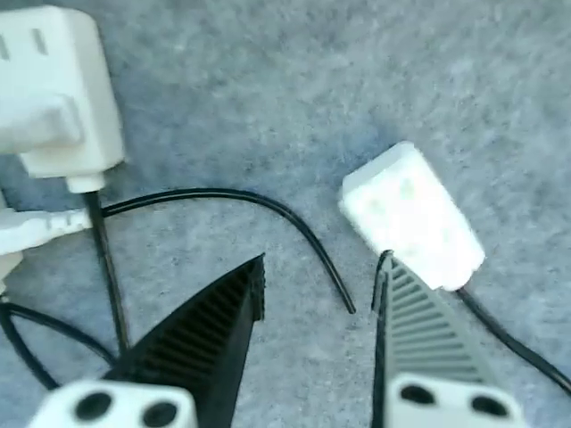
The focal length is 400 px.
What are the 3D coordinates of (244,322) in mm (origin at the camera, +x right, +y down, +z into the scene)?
(-11, 30, 111)

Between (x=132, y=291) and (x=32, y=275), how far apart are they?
0.140 feet

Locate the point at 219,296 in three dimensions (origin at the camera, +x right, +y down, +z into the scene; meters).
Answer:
(-0.018, 0.022, 0.110)

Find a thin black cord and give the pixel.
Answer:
(268, 203)

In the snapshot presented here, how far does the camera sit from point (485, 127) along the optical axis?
13.5 centimetres

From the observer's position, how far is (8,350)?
19.2cm

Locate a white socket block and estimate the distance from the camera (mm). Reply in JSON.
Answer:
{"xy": [410, 215], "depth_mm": 134}

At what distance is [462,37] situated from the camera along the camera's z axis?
4.85 inches

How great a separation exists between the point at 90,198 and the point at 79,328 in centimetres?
7.5

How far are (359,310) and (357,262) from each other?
2.4 cm

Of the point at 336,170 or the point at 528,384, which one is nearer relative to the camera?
the point at 336,170

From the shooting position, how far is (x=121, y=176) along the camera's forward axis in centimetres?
14.9

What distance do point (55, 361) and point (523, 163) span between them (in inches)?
8.60

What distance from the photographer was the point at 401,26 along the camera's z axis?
123mm

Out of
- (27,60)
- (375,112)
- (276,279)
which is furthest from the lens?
(276,279)

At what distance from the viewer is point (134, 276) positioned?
169 mm

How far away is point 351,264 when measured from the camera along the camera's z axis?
161 mm

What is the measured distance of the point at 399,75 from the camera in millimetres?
129

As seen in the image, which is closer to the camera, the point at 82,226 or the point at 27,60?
the point at 27,60
